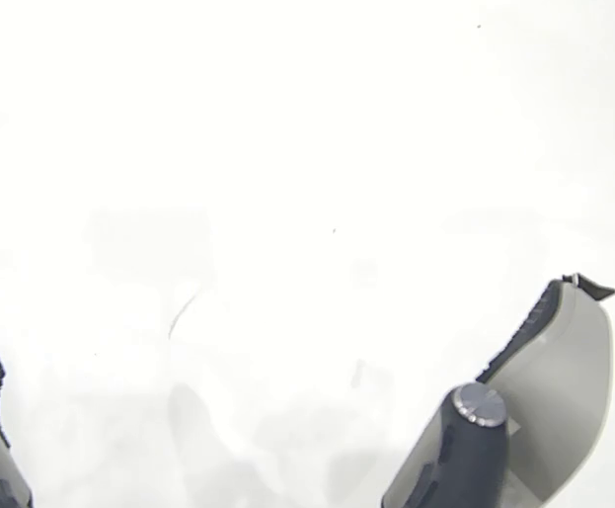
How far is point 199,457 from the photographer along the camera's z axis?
19.2cm

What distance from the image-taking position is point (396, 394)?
18.7 cm

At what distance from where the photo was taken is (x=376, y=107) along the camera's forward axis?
232mm

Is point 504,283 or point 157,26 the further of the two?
point 157,26

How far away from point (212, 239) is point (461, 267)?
0.11m

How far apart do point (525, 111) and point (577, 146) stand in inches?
1.03

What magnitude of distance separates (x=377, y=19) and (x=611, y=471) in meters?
0.22

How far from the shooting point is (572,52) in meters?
0.22

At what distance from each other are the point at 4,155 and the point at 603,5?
13.08 inches

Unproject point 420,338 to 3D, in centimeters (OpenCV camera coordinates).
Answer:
(4.2, 3.3, 19.2)

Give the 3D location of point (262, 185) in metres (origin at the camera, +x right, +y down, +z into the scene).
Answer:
(-0.024, -0.033, 0.229)

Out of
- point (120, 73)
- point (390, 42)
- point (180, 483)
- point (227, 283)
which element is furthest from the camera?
point (120, 73)

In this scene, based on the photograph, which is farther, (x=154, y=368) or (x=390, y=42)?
(x=390, y=42)

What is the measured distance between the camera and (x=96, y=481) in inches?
7.69

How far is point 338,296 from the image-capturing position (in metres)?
0.20

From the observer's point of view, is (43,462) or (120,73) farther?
(120,73)

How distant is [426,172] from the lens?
0.22 meters

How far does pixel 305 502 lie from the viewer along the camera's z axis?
17.9 cm

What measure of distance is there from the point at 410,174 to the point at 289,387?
0.11 meters

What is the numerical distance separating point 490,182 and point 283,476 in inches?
5.77

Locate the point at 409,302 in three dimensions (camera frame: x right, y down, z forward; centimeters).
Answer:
(3.9, 2.0, 19.8)

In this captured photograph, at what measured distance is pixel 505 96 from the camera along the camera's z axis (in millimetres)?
221

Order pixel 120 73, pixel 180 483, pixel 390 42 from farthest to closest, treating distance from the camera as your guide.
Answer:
pixel 120 73, pixel 390 42, pixel 180 483
